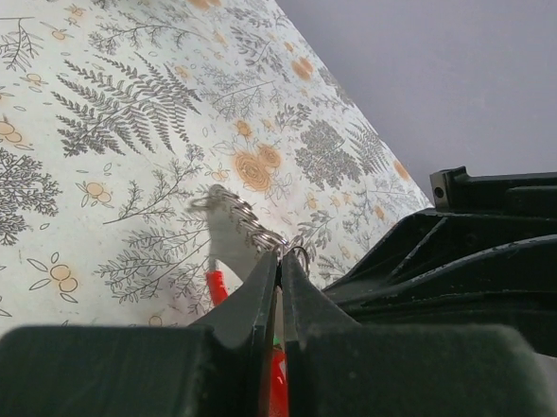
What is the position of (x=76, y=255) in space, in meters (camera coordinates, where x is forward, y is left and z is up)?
(0.206, 0.113, -0.026)

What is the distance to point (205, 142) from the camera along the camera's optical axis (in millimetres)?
331

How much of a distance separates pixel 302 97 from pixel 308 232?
0.774 feet

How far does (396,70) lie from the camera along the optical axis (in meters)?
0.65

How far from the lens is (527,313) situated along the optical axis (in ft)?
0.42

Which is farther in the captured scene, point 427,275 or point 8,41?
point 8,41

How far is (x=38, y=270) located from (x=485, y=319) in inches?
8.22

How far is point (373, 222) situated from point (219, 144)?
0.22 m

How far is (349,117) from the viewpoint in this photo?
59.8 centimetres

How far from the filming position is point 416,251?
0.17 m

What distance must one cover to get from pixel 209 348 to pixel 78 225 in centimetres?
21.0

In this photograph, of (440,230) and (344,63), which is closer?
(440,230)

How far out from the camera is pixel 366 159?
0.55m

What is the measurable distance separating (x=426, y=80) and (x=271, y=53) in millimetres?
286

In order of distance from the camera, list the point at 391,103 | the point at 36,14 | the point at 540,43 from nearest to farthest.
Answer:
the point at 36,14
the point at 540,43
the point at 391,103

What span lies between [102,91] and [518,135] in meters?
0.62

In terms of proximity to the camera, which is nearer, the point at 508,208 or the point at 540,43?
the point at 508,208

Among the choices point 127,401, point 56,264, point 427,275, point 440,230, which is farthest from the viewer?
point 56,264

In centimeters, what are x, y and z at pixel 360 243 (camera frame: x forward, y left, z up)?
(41.7, -9.4, -4.0)

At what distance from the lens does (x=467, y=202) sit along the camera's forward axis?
0.18m

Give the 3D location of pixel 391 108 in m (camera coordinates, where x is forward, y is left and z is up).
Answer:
(0.674, -0.209, 0.185)

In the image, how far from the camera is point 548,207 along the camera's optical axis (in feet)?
0.44

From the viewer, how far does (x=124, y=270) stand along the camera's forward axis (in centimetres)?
21.9
